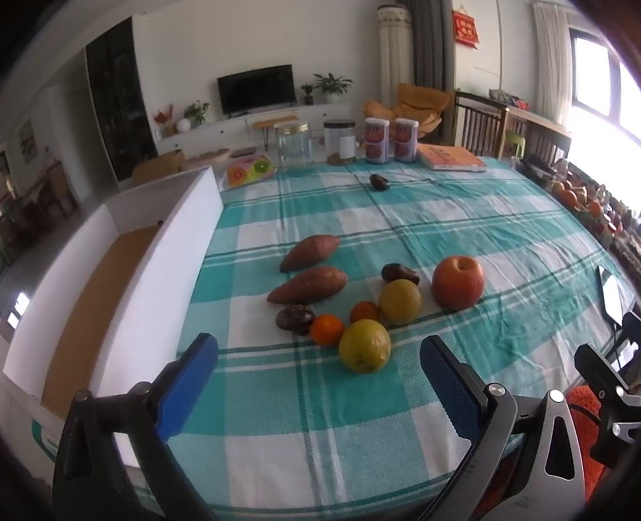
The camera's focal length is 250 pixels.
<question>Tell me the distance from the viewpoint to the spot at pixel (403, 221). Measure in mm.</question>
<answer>About 409 mm</answer>
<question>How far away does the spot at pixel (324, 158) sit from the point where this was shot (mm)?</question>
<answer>About 635 mm</answer>
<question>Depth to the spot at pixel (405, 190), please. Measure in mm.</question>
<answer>About 497 mm</answer>
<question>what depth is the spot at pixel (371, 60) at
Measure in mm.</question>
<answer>About 2148 mm</answer>
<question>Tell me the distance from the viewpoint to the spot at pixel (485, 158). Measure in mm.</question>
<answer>About 674 mm</answer>
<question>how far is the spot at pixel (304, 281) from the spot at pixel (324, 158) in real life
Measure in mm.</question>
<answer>About 474 mm</answer>
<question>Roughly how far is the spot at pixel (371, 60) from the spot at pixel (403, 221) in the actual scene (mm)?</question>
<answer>About 2976 mm</answer>
